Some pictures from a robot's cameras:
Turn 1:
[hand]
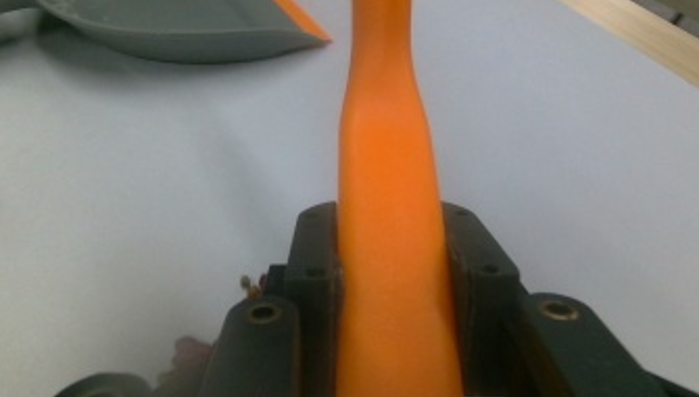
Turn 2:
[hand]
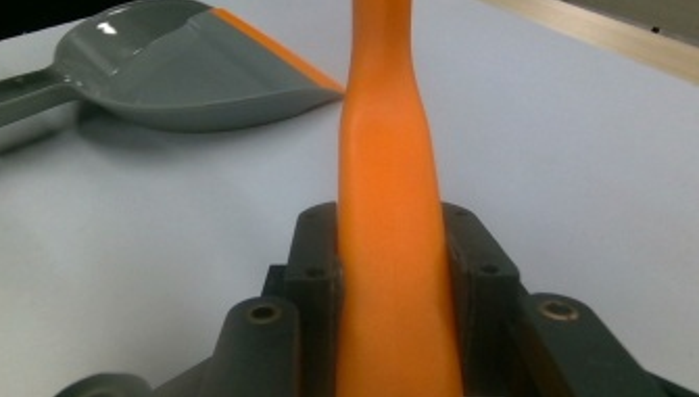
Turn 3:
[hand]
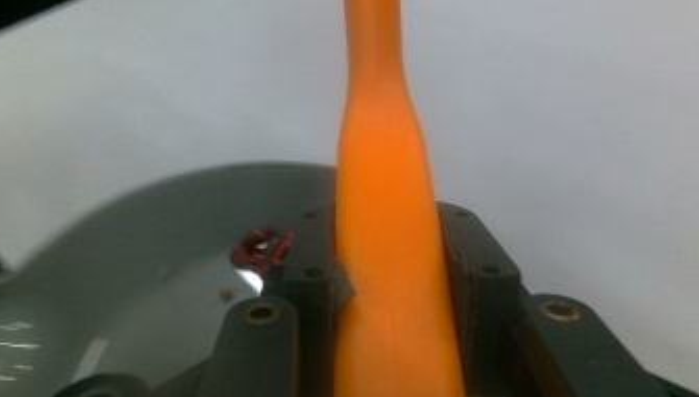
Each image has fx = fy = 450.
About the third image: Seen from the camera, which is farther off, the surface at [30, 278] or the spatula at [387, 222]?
the surface at [30, 278]
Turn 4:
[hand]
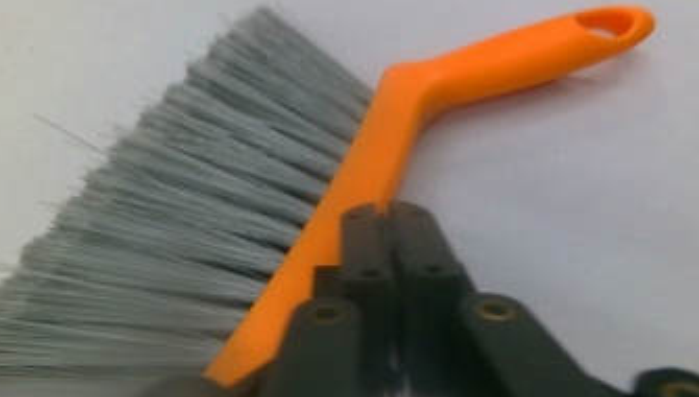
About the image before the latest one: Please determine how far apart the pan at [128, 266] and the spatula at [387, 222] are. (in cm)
~12.4 cm
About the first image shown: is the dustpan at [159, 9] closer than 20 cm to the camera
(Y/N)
N
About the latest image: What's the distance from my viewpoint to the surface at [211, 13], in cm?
~18.5 cm
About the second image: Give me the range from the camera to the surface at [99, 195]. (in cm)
~24.3 cm
